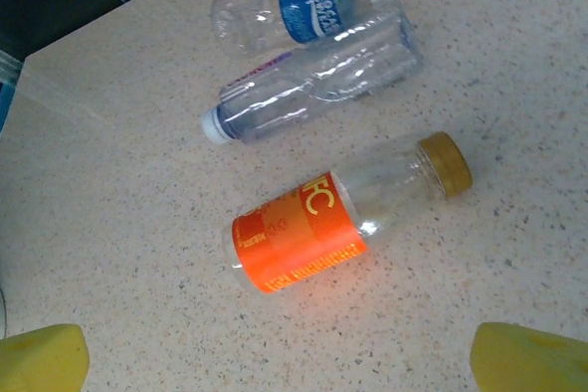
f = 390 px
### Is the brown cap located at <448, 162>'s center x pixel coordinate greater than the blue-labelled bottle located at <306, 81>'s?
yes

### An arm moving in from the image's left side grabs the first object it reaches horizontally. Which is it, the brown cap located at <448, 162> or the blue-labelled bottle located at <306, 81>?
the blue-labelled bottle

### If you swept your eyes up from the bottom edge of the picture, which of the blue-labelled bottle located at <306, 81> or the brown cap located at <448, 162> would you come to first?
the brown cap

